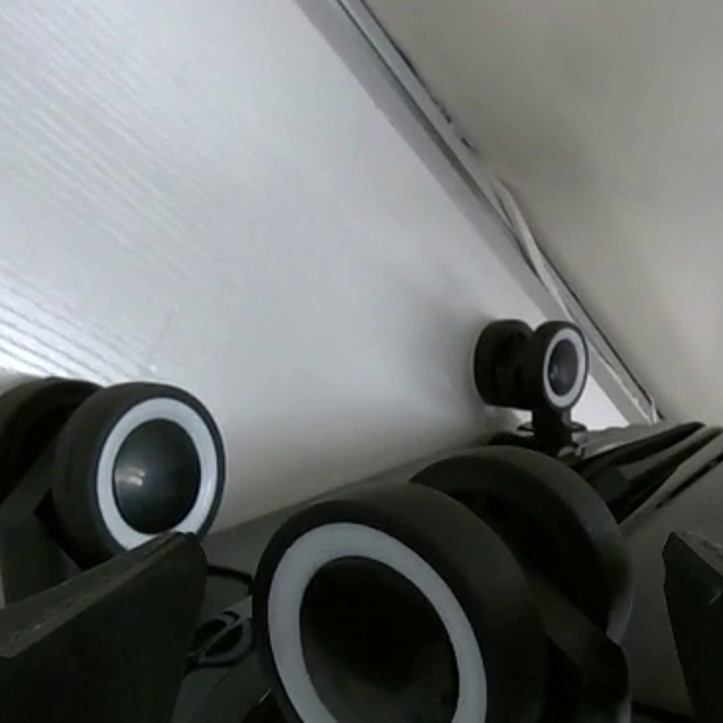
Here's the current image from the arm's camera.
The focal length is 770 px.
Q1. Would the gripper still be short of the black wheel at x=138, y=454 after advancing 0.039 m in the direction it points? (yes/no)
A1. yes

